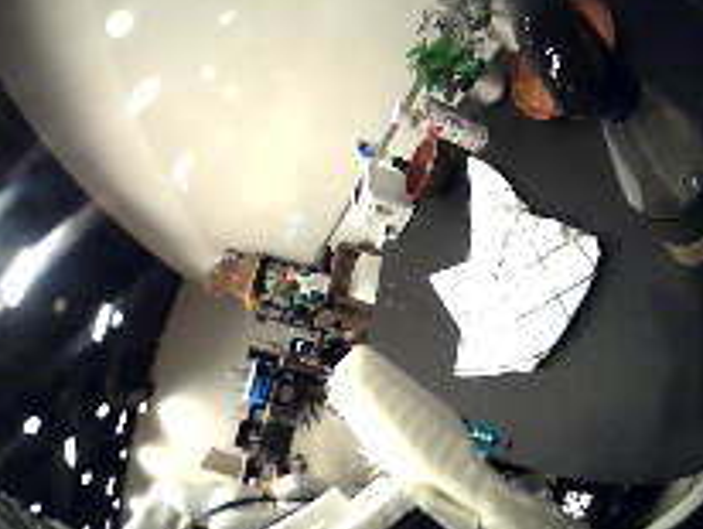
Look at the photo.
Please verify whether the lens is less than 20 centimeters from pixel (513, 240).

no

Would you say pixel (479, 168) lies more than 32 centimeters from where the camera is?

yes

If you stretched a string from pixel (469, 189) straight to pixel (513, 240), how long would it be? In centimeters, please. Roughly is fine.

27 centimeters

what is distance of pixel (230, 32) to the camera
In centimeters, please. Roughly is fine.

67 centimeters

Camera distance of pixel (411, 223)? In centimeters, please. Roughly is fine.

92 centimeters

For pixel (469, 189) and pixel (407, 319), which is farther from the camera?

pixel (407, 319)

